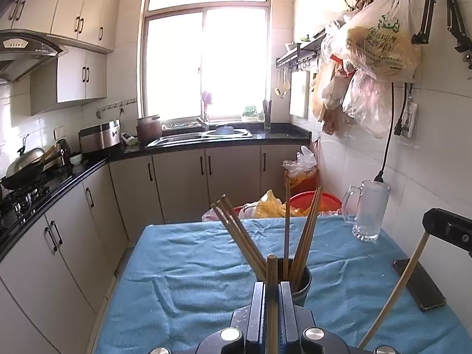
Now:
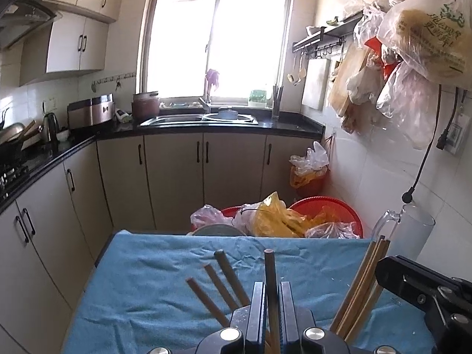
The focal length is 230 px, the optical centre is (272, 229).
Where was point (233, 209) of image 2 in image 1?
[236, 209]
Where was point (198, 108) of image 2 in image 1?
[197, 127]
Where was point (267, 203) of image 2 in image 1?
[264, 199]
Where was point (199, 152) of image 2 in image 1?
[203, 166]
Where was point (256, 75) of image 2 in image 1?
[247, 91]
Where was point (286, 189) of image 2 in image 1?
[282, 190]
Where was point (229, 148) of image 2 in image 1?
[228, 160]
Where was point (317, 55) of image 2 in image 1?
[298, 68]
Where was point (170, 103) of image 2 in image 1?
[171, 124]
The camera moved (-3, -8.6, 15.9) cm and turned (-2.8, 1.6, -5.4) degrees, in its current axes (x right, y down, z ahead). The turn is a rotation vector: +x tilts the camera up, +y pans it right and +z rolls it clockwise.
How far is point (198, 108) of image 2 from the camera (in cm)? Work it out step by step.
Same point in image 1: (197, 127)
Lens distortion: too large to triangulate
Depth ≈ 152.6 cm
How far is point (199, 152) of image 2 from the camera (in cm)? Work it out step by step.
Same point in image 1: (203, 166)
Lens distortion: too large to triangulate
Depth ≈ 125.2 cm
